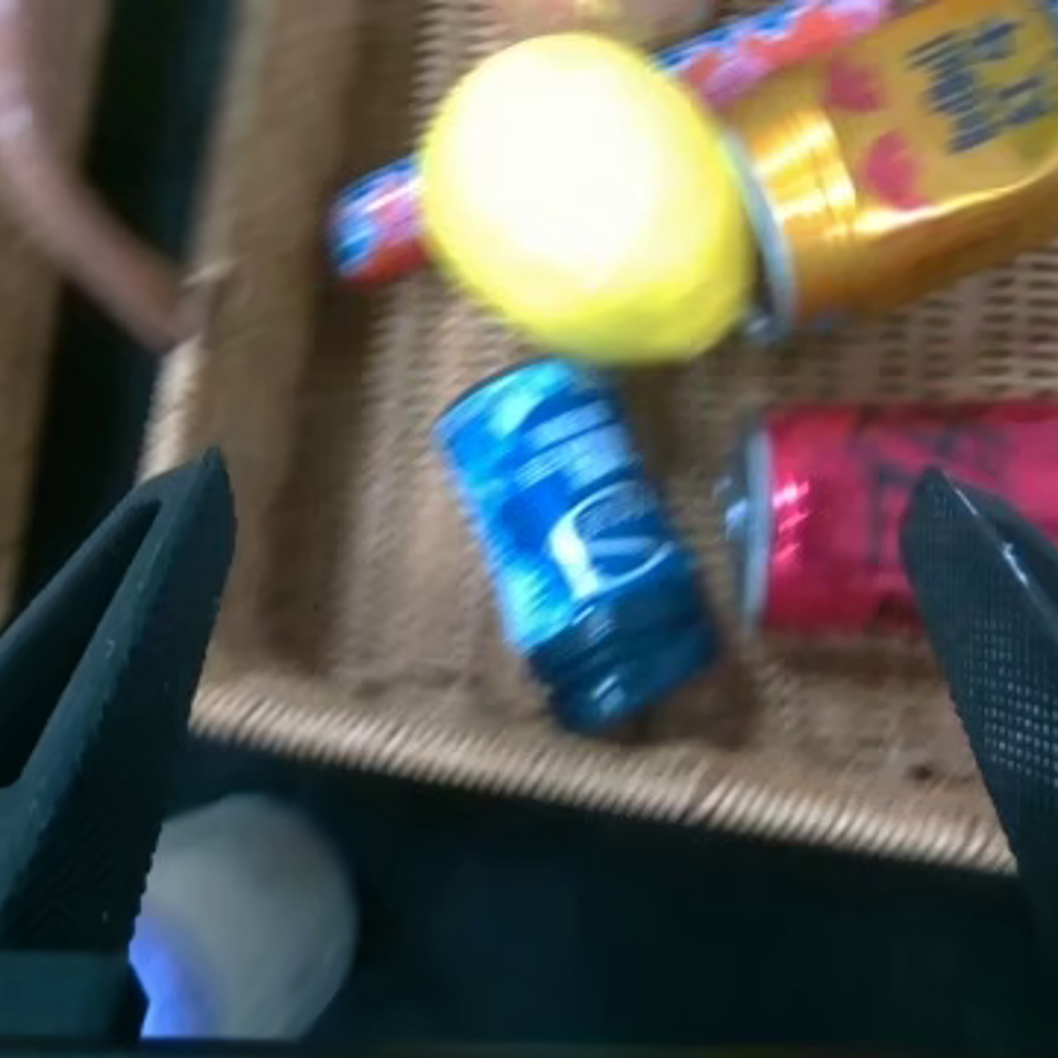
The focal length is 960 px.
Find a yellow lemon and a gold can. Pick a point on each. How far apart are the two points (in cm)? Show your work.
Yellow lemon: pixel (583, 207), depth ≈ 20.5 cm
Gold can: pixel (950, 142), depth ≈ 20.8 cm
Difference in the image plane ≈ 8.2 cm
Depth difference = 20.8 − 20.5 = 0.3 cm
Total distance = √(difference in the image plane² + depth difference²) = √(8.2² + 0.3²) = 8.2 cm
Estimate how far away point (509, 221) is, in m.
0.209
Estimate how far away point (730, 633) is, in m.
0.261
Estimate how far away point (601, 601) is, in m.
0.222
